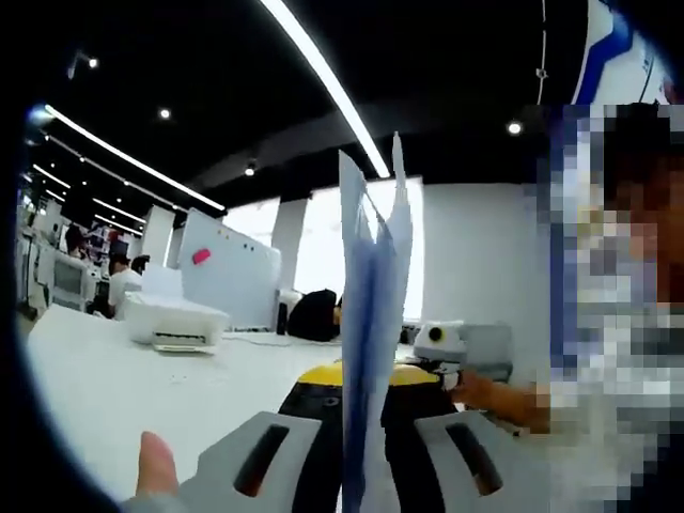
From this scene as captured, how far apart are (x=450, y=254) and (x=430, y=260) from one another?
257mm

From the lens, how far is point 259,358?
742 mm

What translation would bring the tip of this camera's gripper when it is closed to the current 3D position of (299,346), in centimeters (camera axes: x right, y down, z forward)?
(-32.7, 42.8, 99.5)

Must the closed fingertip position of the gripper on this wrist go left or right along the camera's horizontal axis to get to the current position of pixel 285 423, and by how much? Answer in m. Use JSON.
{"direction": "left", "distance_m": 0.022}

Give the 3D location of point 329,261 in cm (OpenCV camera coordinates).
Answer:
(-44.9, 5.0, 322.4)

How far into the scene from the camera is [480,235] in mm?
2469

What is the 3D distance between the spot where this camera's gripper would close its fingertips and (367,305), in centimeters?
6.1

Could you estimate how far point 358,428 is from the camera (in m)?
0.064

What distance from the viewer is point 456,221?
261.9 centimetres

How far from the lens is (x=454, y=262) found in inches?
98.83

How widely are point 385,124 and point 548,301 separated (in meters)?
2.827

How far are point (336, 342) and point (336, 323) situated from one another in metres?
0.174

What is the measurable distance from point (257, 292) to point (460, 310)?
209.6cm

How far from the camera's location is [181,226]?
417.5 centimetres

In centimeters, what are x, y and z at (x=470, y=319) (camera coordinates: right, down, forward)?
(124.4, 69.4, 228.9)

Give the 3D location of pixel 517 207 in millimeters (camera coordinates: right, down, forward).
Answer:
(2019, -643, 2358)

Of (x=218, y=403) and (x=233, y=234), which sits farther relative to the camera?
(x=233, y=234)

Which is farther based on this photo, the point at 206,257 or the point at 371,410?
the point at 206,257

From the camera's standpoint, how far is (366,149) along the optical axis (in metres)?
2.299

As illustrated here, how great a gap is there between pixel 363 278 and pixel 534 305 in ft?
9.296

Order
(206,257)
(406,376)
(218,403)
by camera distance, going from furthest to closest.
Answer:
(206,257), (218,403), (406,376)

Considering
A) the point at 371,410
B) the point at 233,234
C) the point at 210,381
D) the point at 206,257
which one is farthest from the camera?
the point at 233,234

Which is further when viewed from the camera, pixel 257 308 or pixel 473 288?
pixel 473 288

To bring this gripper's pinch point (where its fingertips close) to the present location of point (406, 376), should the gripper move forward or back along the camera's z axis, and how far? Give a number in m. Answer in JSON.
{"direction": "back", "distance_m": 0.030}

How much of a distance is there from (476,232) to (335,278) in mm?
1964

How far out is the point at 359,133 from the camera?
81.38 inches

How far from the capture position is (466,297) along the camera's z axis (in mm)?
2368
